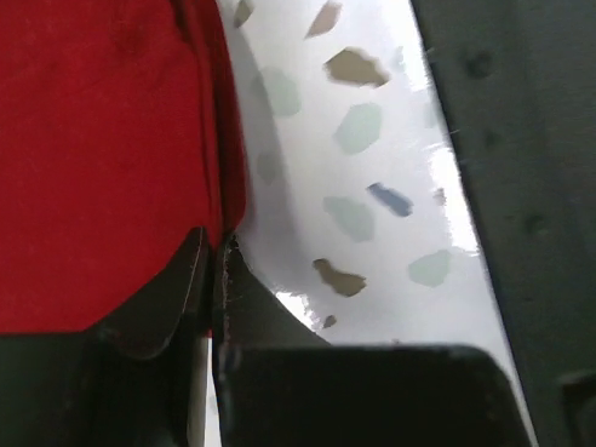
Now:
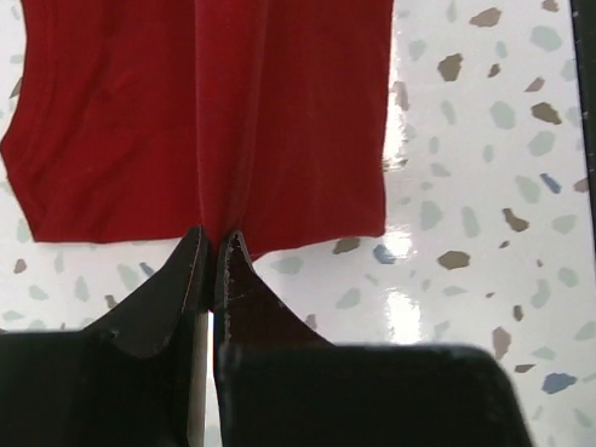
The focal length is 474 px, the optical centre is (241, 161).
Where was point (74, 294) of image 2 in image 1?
out of view
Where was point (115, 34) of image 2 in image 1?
out of view
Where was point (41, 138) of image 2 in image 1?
out of view
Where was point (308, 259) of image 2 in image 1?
hidden
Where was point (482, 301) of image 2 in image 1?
hidden
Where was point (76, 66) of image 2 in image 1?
out of view
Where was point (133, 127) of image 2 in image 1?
out of view
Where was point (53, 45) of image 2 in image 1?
out of view
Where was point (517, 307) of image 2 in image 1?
hidden
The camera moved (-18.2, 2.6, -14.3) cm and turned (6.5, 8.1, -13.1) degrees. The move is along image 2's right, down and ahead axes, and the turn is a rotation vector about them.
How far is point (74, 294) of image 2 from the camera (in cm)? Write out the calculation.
Match in image 1: out of view, so can't triangulate
Estimated depth ≈ 32.9 cm
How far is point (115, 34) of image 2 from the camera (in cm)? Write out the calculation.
Match in image 1: out of view, so can't triangulate
Estimated depth ≈ 32.4 cm
